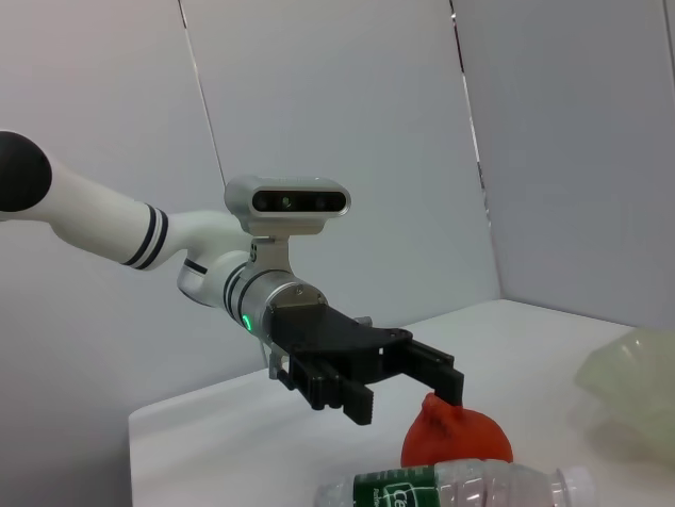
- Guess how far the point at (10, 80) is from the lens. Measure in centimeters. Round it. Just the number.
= 82
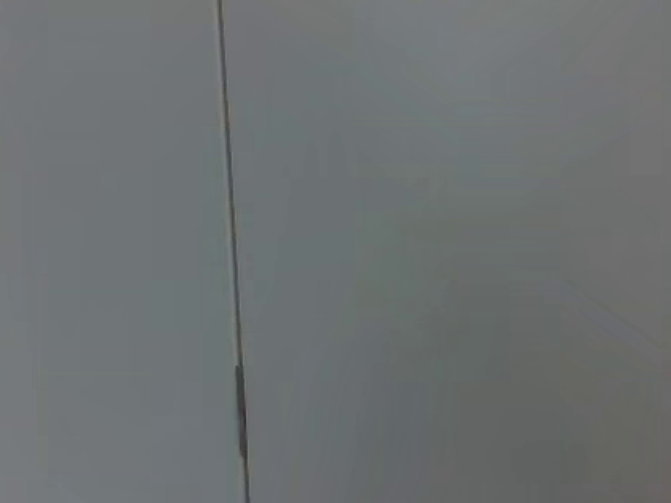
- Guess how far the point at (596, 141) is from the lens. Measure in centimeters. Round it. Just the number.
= 39
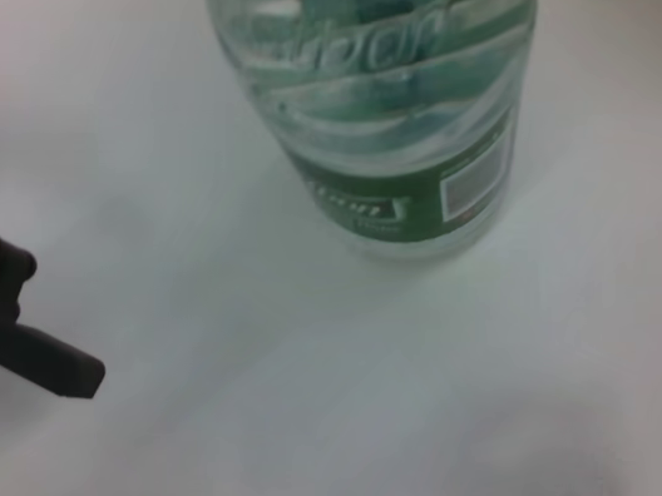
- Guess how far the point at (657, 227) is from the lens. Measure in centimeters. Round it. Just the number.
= 22
